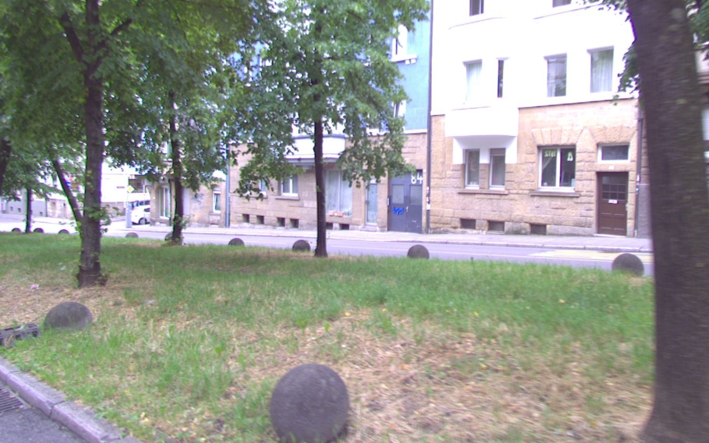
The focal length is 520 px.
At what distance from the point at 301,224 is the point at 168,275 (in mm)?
19696

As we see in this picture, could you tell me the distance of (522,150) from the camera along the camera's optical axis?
750 inches

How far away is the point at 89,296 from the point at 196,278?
57.5 inches

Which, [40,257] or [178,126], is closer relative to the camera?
[40,257]

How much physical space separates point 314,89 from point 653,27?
7321 mm

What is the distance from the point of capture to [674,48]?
2.49 m

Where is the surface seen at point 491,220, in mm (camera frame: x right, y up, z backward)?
(5369, 41, -20104)

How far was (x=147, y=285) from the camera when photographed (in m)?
8.51

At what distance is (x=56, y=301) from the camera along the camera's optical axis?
7.98 m

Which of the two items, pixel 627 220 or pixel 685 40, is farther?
pixel 627 220

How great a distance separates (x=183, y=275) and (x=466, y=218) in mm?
14079

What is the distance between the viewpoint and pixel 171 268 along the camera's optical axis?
32.5ft

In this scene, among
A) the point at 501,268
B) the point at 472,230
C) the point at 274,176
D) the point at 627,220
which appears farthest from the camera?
the point at 472,230

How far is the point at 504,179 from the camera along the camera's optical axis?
2034 centimetres

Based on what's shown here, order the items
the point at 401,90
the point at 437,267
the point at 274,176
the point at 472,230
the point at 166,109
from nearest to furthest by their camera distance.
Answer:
the point at 437,267, the point at 401,90, the point at 274,176, the point at 166,109, the point at 472,230

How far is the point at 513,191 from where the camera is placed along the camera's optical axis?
19334 millimetres

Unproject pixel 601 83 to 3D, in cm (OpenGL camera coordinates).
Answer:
(859, 467, -1737)

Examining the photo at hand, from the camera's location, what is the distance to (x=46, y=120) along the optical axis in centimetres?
1060

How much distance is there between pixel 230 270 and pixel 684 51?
788 cm

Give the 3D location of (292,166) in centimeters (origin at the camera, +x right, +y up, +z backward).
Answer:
(-149, 130, -1273)

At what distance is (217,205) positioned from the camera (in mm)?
35648

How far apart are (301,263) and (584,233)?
37.9 feet
